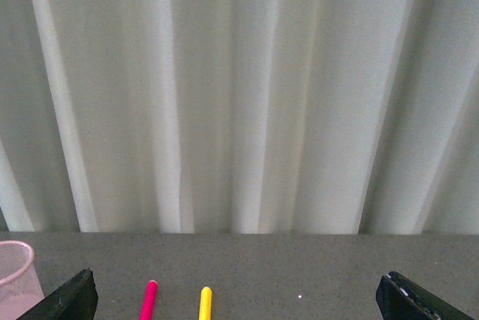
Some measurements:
In its own frame, the gripper should go toward the pink pen at [144, 319] by 8.7 cm left and 29.0 cm down.
The pink pen at [144, 319] lies ahead of the gripper tips, along the gripper axis, by 24.1 cm.
